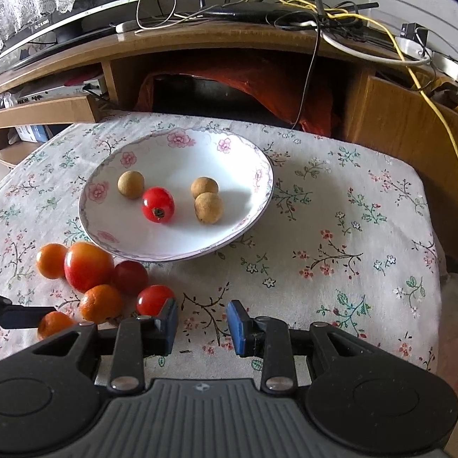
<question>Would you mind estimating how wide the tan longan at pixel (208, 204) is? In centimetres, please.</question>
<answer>about 2.4 cm</answer>
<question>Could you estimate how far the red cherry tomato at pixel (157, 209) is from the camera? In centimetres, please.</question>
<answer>about 21.5 cm</answer>
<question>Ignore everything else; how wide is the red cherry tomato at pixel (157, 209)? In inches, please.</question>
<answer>about 1.1 in</answer>
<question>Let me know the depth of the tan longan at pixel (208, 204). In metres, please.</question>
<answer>about 0.212 m</answer>
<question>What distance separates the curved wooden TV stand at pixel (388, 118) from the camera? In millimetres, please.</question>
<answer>about 236 mm</answer>
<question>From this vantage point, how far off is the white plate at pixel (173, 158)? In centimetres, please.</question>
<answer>about 28.7 cm</answer>
